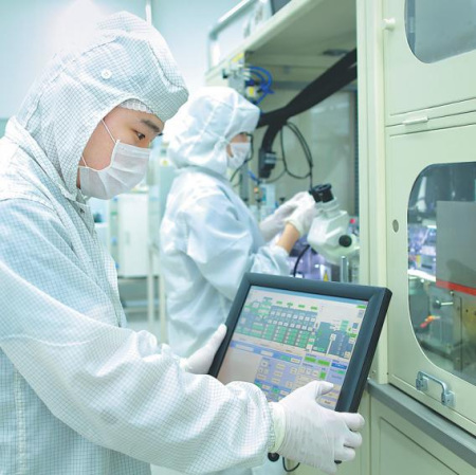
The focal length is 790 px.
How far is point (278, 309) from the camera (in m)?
1.61
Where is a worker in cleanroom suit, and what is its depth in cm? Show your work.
Location: (216, 218)
Edge pixels: (199, 347), (224, 89)
Span in pixels = sqrt((224 - 199)^2 + (347 - 89)^2) = 259 px
Real span ≈ 73.7 cm
Distance from the camera = focal length * real span / span in pixels = 790 * 73.7 / 259 = 224.8 cm
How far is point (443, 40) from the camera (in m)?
1.43
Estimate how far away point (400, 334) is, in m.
1.57
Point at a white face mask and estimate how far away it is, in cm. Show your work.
Location: (115, 171)
Edge pixels: (84, 193), (148, 149)
Span in pixels = sqrt((148 - 84)^2 + (193 - 149)^2) = 78 px
Real span ≈ 14.7 cm
Distance from the camera = focal length * real span / span in pixels = 790 * 14.7 / 78 = 148.9 cm
